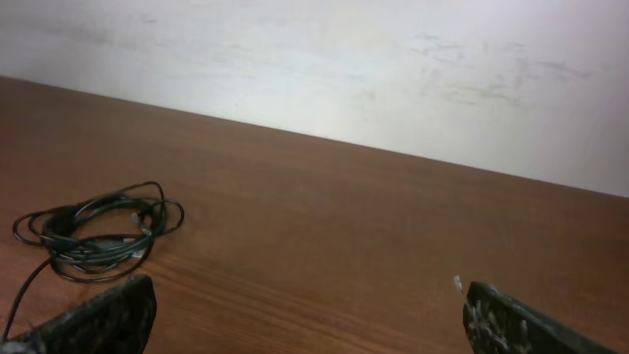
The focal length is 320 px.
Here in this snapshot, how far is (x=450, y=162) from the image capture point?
609 mm

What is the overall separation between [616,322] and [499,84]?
0.365m

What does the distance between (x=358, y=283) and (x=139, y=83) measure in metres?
0.648

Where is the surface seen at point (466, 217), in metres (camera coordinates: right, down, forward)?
(0.213, 0.057, 0.453)

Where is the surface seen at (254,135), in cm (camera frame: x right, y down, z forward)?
(-11.8, -8.2, 63.0)

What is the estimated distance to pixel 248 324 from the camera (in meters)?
0.276

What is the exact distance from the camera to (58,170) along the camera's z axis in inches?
17.86

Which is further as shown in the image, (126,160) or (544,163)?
(544,163)

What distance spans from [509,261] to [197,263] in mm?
353

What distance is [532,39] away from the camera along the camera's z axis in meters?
0.494

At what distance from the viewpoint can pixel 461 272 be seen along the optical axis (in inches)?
14.03

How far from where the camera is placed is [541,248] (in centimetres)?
40.7

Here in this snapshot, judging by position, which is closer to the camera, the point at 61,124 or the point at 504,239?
the point at 504,239

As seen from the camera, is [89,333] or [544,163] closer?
[89,333]

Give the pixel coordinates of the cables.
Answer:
(95, 231)

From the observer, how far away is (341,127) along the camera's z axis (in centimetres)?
63.2

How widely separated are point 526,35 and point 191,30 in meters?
0.583

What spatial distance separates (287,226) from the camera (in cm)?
39.6
